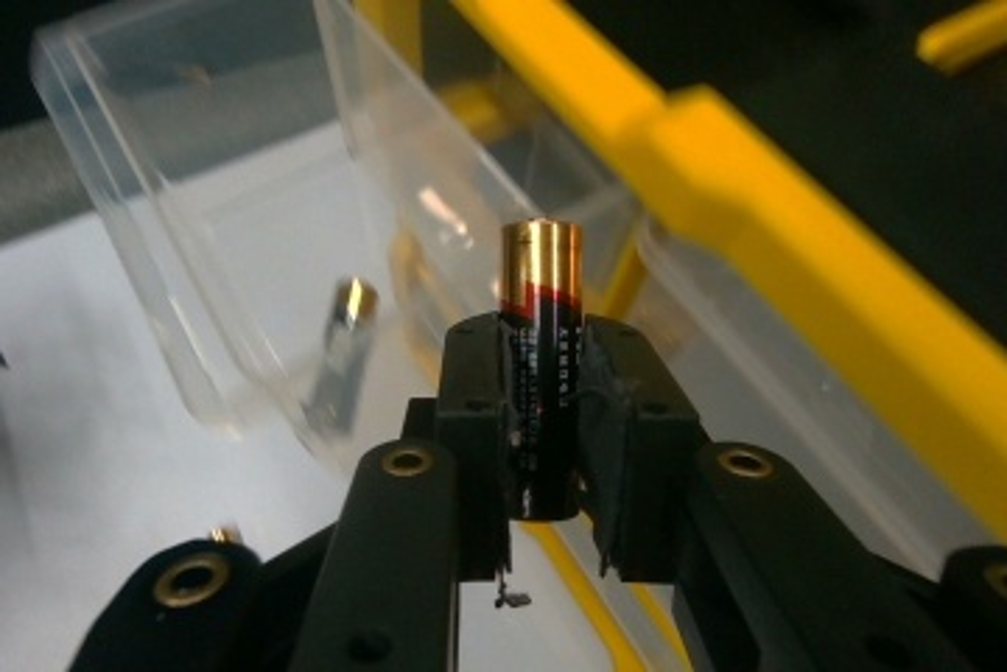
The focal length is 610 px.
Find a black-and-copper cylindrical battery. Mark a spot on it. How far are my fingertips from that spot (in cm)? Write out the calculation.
Where the fingertips would meet: at (528, 370), depth ~ 11.2 cm
Black-and-copper cylindrical battery: at (541, 315), depth ~ 10.1 cm
Ahead = object depth - fingertip depth = 10.1 - 11.2 = -1.1 cm
Right of the fingertips ~ 0.1 cm
Down from the fingertips ~ -1.0 cm
Total distance = sqrt(ahead**2 + right**2 + down**2) = sqrt((-1.1)**2 + 0.1**2 + (-1.0)**2) = 1.5 cm
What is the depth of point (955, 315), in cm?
9.5
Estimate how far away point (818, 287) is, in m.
0.10
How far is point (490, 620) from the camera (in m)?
0.36
